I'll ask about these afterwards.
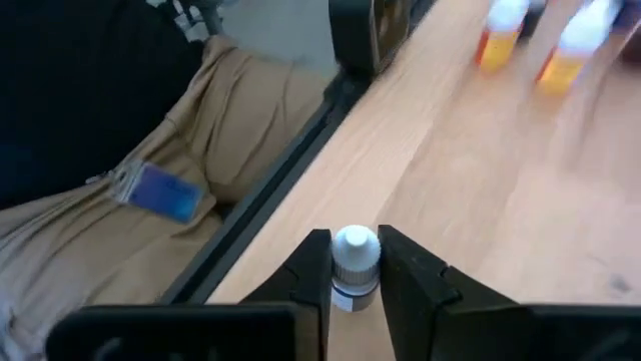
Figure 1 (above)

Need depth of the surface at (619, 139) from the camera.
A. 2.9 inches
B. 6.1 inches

B.

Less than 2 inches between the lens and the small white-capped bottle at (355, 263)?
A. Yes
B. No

B.

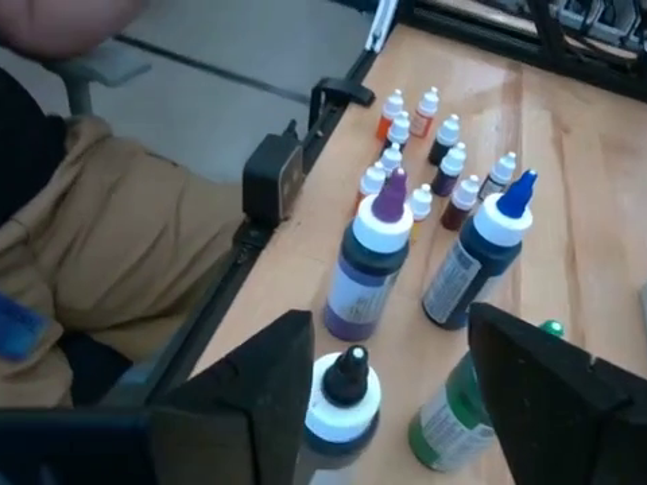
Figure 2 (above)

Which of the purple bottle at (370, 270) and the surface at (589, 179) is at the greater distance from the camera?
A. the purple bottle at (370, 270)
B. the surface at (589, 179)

B.

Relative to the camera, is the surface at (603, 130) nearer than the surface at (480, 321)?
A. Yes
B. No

B.

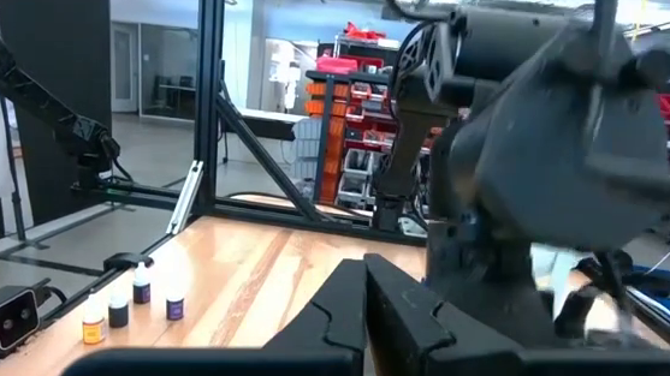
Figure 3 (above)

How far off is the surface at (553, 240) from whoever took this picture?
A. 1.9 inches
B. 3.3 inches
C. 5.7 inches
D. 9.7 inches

C.

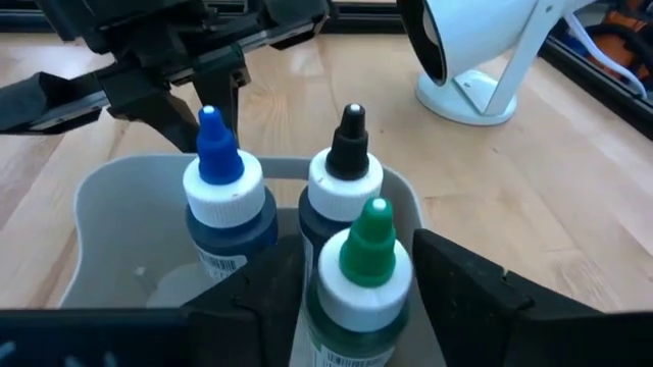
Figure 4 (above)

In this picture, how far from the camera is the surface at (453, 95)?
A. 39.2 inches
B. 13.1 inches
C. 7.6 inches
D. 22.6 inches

B.

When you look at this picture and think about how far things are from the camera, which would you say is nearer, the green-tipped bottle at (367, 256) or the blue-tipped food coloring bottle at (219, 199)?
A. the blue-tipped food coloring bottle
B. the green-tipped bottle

B.

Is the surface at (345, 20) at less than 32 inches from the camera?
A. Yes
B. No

A.

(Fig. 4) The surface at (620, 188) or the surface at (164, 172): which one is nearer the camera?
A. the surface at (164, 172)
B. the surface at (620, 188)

A.

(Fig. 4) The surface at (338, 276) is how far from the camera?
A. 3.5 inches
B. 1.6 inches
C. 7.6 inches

A.

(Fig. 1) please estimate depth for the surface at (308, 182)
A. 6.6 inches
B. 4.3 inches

A.

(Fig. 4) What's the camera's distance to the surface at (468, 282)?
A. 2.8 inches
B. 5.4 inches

A.

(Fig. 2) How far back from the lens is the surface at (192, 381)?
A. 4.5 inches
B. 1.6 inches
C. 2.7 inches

C.

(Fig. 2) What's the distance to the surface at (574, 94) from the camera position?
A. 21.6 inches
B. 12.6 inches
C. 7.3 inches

A.

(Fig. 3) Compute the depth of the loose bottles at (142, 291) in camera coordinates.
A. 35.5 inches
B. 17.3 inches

B.

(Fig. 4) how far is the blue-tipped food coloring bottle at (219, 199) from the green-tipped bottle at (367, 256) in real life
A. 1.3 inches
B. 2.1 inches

B.

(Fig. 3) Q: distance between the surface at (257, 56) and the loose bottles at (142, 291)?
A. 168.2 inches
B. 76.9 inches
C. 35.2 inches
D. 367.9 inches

A.

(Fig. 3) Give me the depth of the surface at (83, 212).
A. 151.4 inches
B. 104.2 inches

B.

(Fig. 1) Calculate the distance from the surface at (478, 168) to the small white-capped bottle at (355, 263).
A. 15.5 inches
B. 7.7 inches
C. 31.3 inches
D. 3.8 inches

D.

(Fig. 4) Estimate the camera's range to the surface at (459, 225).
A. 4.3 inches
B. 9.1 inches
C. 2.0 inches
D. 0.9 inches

B.

